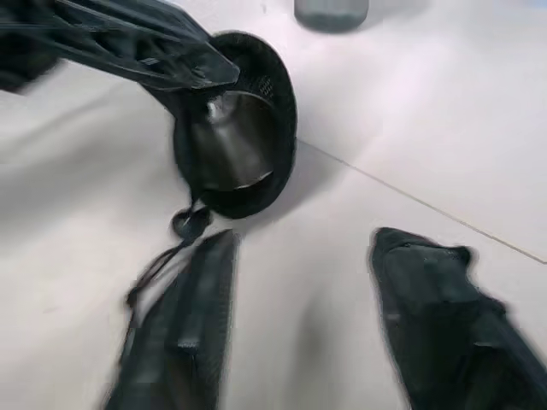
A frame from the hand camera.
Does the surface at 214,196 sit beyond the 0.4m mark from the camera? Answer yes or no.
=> no
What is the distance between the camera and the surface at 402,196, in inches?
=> around 8.2in
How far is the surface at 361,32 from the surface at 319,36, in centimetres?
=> around 4.6cm
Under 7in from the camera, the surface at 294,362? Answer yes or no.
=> yes
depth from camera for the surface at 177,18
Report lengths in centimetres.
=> around 11.8cm
